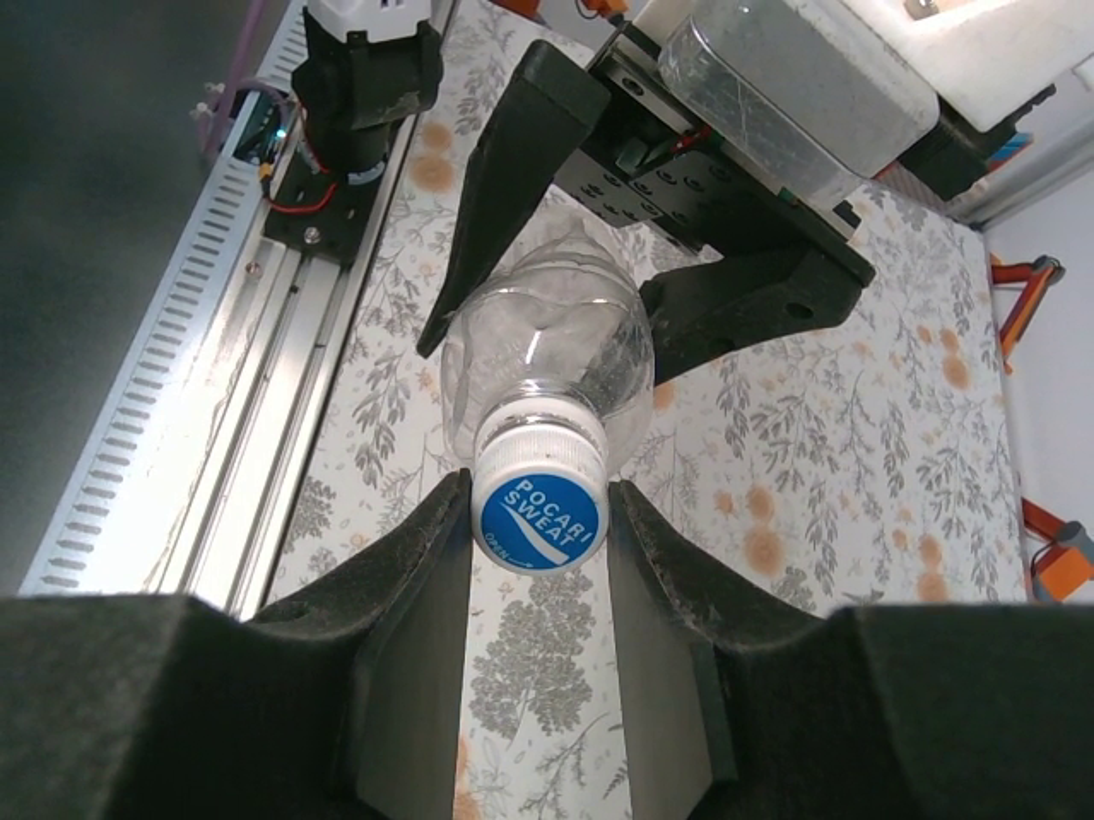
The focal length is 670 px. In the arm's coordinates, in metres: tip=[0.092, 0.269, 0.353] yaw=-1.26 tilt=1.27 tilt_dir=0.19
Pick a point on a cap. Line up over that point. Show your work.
Cap: pixel (541, 508)
Spot straight below the gripper: (542, 493)
Error right in the picture ~ -0.004 m
Error up in the picture ~ -0.005 m
Picture right, in the arm's axes = (cos(yaw), sin(yaw)) = (cos(-1.26), sin(-1.26)) = (0.306, -0.952)
Picture up, in the arm's axes = (-sin(yaw), cos(yaw)) = (0.952, 0.306)
Move = error right * picture right + error up * picture up = -0.004 * (0.306, -0.952) + (-0.005) * (0.952, 0.306) = (-0.006, 0.002) m
Target = tip + move = (0.092, 0.269) + (-0.006, 0.002) = (0.086, 0.271) m
Length of the move = sqrt((-0.006)**2 + 0.002**2) = 0.006 m
Lined up before the move (within 0.02 m)? 0.006 < 0.02, so yes
